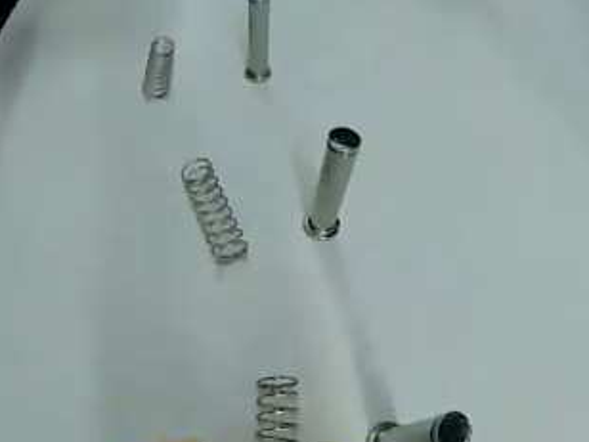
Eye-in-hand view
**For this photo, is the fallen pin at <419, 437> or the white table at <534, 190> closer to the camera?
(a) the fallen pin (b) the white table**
(a)

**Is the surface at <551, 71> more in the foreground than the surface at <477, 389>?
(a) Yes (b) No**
(b)

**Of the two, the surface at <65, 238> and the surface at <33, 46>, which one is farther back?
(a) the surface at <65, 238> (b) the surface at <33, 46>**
(b)

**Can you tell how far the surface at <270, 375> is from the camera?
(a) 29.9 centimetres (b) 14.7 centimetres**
(b)

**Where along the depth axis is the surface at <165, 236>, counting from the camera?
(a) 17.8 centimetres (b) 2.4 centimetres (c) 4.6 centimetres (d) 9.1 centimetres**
(a)

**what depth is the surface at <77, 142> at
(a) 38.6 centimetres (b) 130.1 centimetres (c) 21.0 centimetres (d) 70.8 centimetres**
(c)

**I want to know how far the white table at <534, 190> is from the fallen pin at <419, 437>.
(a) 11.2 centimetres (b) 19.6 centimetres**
(b)

